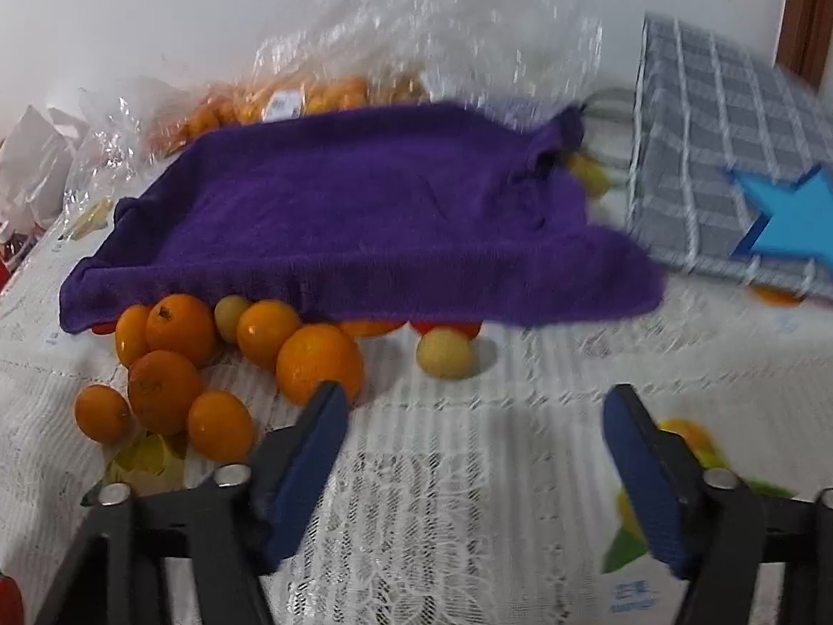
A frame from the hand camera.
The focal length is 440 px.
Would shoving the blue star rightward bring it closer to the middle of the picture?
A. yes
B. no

B

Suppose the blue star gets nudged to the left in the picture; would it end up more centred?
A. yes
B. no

A

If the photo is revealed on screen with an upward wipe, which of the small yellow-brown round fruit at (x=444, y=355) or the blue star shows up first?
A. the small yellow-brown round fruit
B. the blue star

A

